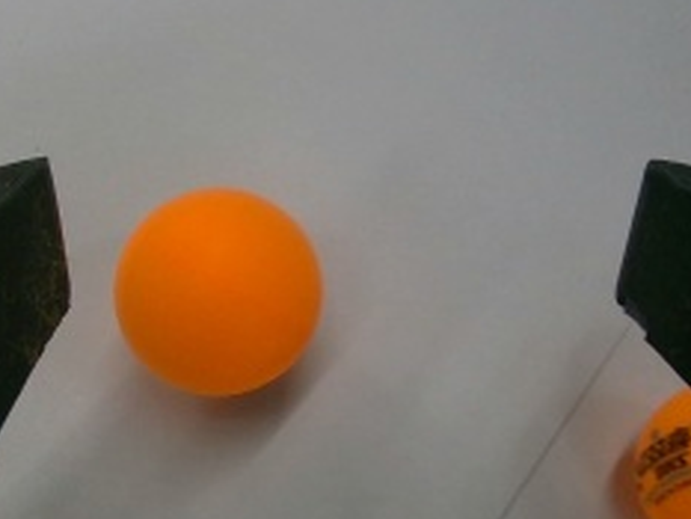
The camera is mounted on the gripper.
Set the gripper width for the orange ball at (217, 280): how wide is it? Measure in millimeters. No need to be exact. Reply in plain English.

Close to 37 mm.

What's the depth of the orange ball at (217, 280) in this frame? Measure in millimeters. No need to be exact. Reply in plain English.

That's 108 mm.

